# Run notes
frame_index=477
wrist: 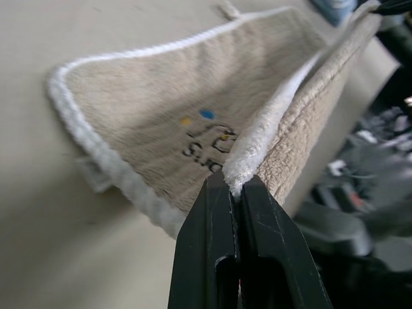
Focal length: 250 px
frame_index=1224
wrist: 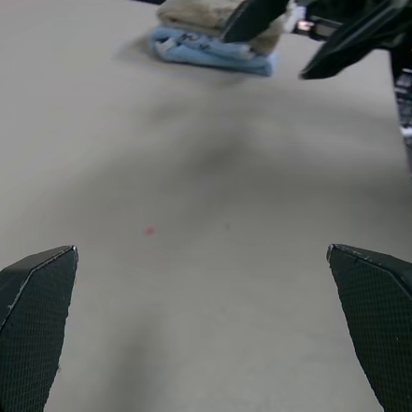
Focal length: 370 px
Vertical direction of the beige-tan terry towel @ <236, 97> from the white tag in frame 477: up
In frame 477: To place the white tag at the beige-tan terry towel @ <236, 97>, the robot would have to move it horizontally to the right in the image.
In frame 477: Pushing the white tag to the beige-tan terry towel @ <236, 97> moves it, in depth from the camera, farther
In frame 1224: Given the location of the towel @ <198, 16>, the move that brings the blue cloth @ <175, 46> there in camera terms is 2.9 centimetres to the right, 2.8 centimetres up and 1.9 centimetres back.
